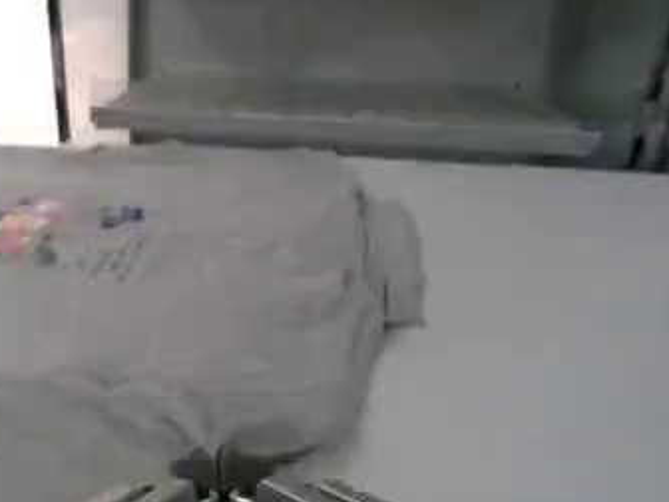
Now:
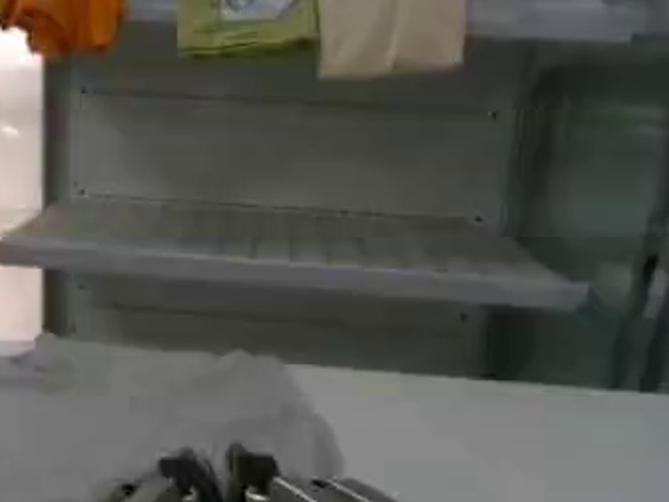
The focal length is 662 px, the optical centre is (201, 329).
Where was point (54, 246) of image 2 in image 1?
[146, 111]
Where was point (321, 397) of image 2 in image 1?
[360, 171]
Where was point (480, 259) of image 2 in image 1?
[512, 115]
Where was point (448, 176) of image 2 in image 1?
[492, 44]
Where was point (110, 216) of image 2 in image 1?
[190, 89]
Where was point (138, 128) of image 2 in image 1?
[212, 10]
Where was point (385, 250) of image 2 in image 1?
[428, 109]
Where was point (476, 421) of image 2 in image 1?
[462, 181]
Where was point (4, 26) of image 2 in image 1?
out of view
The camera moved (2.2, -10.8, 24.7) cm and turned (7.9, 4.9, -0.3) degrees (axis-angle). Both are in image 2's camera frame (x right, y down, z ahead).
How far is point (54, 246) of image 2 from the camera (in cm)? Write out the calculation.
Same point in image 1: (146, 111)
Lens distortion: small
With the camera's turn undone = (146, 111) rotated by (-7.9, -4.9, 0.3) degrees = (92, 206)
Parallax in y = 206 − 246 = -40 px
Pixels from centre = 206 − 329 = -123 px
Depth = (focal length × move down − pixels from centre × move ahead) / parallax = (662 × (-10.8) − (-123) × 24.7) / (-40) = (-7149.6 − (-3038.1)) / (-40) = -4111.5 / (-40) = 102.8 cm
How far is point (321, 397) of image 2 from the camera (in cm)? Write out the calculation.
Same point in image 1: (360, 171)
Lens distortion: small
With the camera's turn undone = (360, 171) rotated by (-7.9, -4.9, 0.3) degrees = (299, 267)
Parallax in y = 267 − 397 = -130 px
Pixels from centre = 267 − 329 = -62 px
Depth = (focal length × move down − pixels from centre × move ahead) / parallax = (662 × (-10.8) − (-62) × 24.7) / (-130) = (-7149.6 − (-1531.4)) / (-130) = -5618.2 / (-130) = 43.2 cm
